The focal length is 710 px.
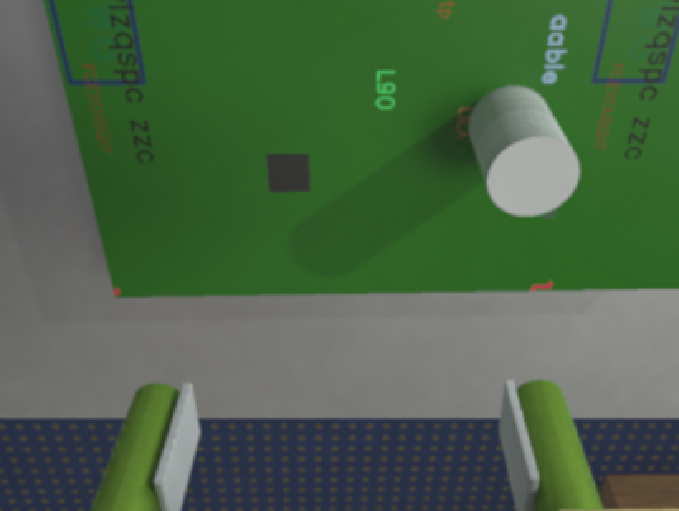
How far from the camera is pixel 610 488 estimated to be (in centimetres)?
143.0

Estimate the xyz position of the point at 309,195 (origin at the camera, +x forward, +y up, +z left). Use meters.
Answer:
(0.278, 0.024, 0.011)

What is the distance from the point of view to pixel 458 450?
1402 millimetres

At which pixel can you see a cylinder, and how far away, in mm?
[522, 152], 222 mm

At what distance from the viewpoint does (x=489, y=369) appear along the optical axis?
1.218 ft

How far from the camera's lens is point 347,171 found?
271mm

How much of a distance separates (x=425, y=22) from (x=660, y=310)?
7.93 inches

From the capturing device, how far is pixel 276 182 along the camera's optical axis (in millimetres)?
274

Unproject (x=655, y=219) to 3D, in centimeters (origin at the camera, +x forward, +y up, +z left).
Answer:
(28.5, 1.5, -13.0)

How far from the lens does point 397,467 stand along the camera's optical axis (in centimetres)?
143.1

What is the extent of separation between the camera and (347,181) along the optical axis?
0.274 metres

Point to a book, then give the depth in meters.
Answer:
(374, 35), 0.239 meters

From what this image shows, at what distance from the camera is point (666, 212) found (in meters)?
0.283
